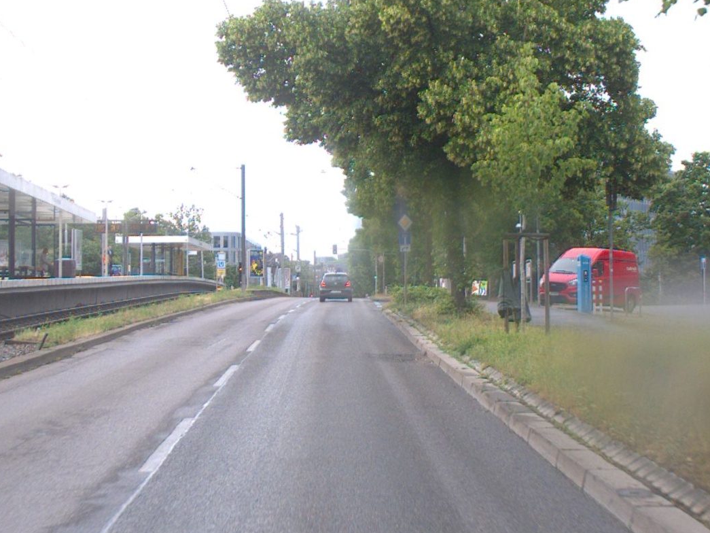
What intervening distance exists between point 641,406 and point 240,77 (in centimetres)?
2041

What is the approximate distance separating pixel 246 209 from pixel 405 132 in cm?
3811

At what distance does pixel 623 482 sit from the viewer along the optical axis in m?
7.36

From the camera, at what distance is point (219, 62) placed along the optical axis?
28.6 m

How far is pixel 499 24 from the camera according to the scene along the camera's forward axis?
2708 cm

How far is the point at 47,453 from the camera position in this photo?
30.1 feet

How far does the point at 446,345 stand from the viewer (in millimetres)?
19871

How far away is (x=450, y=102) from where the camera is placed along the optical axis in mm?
25887

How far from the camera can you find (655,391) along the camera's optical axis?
982 cm

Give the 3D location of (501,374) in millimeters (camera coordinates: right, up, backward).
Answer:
(1861, -1311, -14044)

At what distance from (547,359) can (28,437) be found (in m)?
6.68

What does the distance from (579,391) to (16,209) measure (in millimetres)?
34618

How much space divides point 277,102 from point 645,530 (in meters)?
22.9

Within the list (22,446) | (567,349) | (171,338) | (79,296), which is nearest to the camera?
(22,446)

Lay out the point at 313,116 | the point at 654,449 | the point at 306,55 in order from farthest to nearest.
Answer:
the point at 313,116
the point at 306,55
the point at 654,449

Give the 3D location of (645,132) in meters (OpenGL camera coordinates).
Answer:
(7.45, 3.29, -28.26)

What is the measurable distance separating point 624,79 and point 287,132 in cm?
1030

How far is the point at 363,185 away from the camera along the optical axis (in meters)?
60.8

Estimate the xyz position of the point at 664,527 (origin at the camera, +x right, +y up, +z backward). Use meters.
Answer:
(1.77, -1.42, -6.32)

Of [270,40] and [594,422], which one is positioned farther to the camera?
[270,40]

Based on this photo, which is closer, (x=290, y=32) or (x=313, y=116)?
(x=290, y=32)

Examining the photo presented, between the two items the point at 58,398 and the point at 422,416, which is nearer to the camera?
the point at 422,416

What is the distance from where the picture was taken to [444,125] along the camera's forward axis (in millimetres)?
25922
